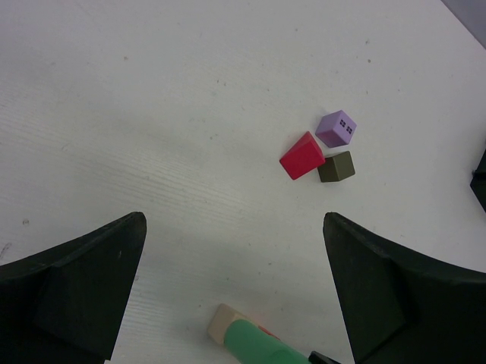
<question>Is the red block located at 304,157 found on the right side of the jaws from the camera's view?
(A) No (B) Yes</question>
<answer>(B) Yes</answer>
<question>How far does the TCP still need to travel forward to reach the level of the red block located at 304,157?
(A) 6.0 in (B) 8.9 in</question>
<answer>(A) 6.0 in</answer>
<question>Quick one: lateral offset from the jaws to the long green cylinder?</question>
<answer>right 0.4 in</answer>
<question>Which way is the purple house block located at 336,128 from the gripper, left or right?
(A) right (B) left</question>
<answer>(A) right</answer>
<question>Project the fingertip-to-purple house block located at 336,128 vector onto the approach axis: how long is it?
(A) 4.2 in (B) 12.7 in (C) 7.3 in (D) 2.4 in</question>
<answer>(C) 7.3 in</answer>
